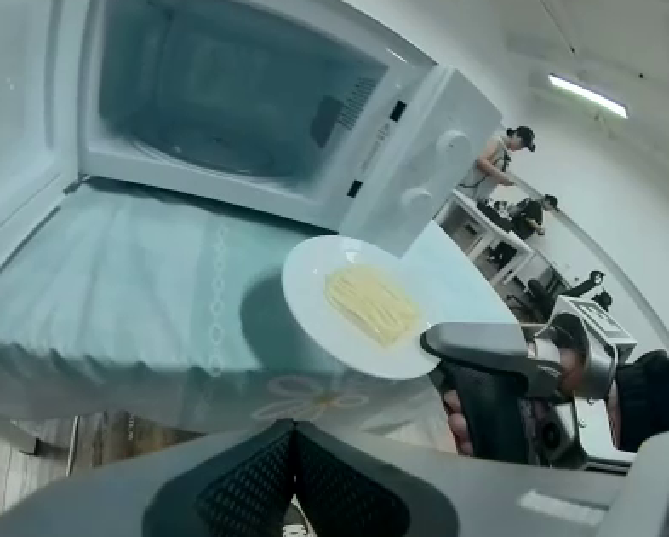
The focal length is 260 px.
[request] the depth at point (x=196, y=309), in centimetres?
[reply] Somewhere near 17.7 cm.
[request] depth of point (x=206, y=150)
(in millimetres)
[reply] 304 mm.
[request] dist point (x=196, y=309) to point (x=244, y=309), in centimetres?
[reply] They're about 3.9 cm apart.
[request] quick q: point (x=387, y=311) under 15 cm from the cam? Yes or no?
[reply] no
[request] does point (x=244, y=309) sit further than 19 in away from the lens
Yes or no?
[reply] no
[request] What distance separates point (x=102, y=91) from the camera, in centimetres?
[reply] Point (x=102, y=91) sits about 18.1 cm away.
